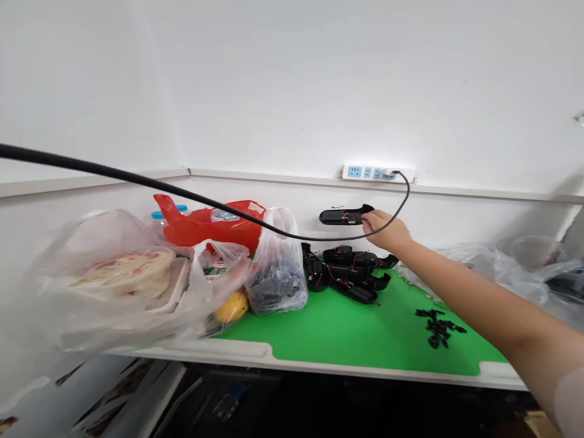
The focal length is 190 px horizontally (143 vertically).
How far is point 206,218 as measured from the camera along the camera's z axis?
550 mm

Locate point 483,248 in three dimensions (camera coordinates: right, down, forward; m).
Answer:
(0.544, 0.111, 0.442)

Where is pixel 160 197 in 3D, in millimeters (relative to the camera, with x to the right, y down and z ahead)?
(-221, -49, 394)

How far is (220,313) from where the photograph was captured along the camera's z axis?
1.337 ft

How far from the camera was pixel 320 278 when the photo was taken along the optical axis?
0.516m

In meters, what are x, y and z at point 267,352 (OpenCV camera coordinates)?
(-0.040, 0.315, 0.357)

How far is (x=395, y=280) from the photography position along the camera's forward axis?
0.504 m

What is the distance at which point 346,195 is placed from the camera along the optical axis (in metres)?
0.539

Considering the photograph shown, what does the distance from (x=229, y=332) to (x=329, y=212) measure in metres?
0.382

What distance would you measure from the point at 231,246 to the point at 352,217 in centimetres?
28.2

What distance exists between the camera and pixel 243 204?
622 millimetres

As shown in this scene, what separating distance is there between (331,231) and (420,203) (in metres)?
0.312

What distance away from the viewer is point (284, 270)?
1.395ft

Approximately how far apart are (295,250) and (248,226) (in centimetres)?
15.6

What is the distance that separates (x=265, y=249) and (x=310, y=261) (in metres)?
0.205

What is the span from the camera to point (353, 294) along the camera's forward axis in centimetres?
43.7

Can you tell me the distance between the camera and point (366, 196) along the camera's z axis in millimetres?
518
